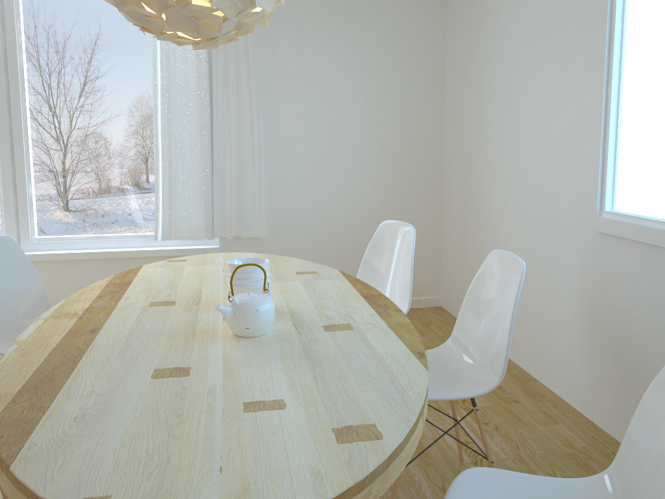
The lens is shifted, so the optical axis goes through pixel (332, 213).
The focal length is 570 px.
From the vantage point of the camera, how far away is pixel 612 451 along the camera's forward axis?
241cm

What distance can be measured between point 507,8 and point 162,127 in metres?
2.34

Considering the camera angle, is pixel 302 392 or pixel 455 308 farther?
pixel 455 308

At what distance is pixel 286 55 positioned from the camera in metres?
4.10

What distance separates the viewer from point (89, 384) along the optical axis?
1.35 meters

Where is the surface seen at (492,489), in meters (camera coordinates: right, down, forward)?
(0.38, 0.66, 1.38)

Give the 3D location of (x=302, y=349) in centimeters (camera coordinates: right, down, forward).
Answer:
(-8, 38, 158)

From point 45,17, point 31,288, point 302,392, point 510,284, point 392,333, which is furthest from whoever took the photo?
point 45,17

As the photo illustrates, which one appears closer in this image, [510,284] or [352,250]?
[510,284]

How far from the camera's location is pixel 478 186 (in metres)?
3.81

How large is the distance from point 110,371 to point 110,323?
405 mm

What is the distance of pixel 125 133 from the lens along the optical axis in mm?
4049

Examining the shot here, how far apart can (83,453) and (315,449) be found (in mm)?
426

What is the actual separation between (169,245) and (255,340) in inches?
106

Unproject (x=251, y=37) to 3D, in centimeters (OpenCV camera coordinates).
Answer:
(-56, -121, 397)

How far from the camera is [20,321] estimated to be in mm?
2477

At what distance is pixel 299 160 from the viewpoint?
4.20m

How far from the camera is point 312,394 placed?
1298 mm

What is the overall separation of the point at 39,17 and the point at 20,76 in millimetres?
416

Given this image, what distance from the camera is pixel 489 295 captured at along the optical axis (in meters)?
2.12

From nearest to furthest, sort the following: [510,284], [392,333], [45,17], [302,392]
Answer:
[302,392] → [392,333] → [510,284] → [45,17]

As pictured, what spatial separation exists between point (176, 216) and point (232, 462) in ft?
10.2

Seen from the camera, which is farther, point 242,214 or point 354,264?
point 354,264
